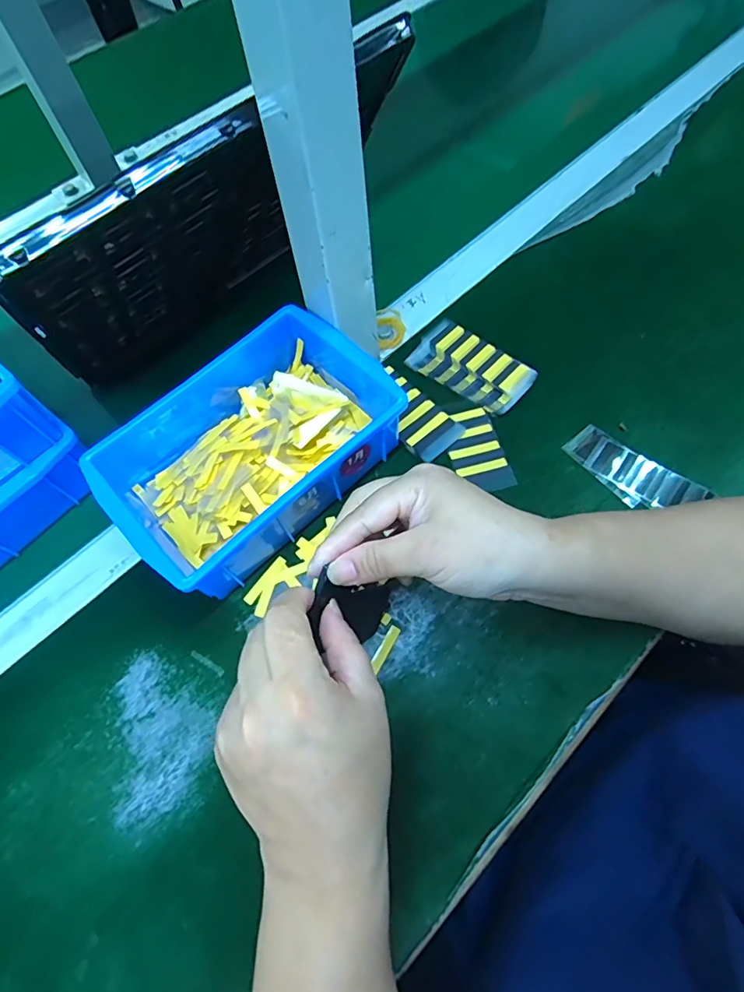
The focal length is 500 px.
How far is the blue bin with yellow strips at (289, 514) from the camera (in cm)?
37.4
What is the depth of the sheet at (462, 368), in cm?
42.0
